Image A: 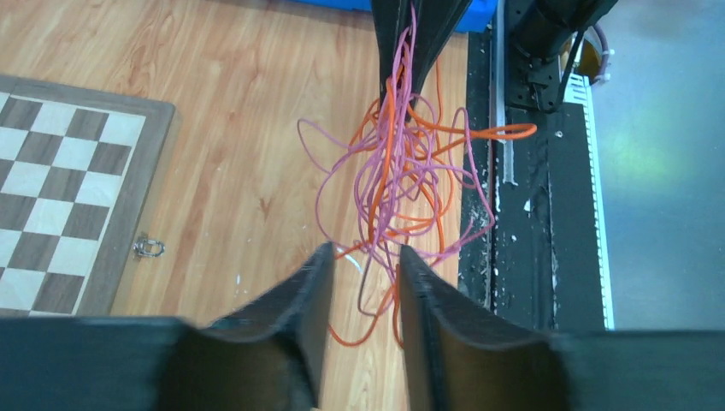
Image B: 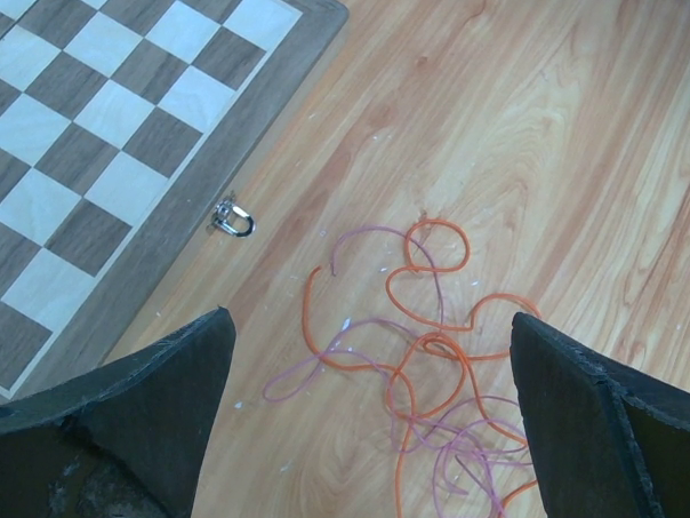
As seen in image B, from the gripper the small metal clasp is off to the left.
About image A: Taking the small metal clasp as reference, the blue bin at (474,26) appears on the right side in the photo.
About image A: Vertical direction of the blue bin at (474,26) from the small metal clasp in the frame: up
